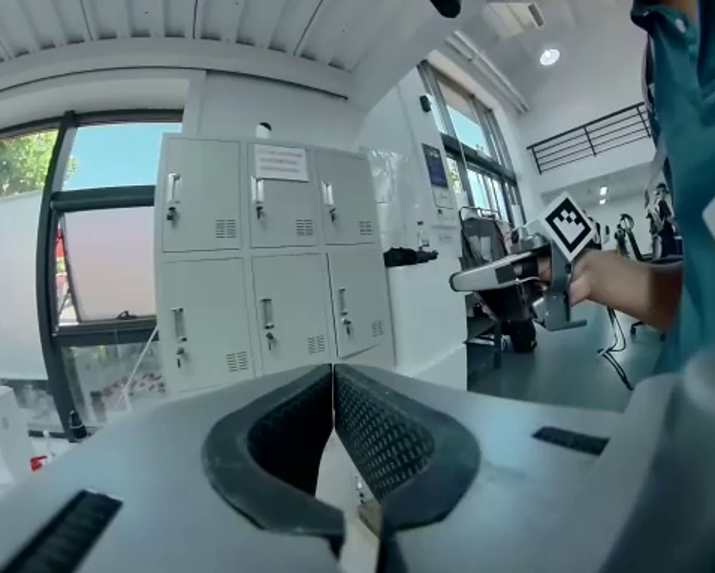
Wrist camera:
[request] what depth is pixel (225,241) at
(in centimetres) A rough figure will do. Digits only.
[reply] 68
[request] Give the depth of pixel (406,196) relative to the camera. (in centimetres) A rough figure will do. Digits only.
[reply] 125
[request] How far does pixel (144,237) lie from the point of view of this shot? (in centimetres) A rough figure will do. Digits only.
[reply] 110
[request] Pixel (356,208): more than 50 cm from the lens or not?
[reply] Yes
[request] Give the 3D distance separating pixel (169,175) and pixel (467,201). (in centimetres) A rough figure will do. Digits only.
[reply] 333
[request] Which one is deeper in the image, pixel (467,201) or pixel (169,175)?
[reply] pixel (467,201)
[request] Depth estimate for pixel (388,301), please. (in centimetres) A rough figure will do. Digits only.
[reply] 107
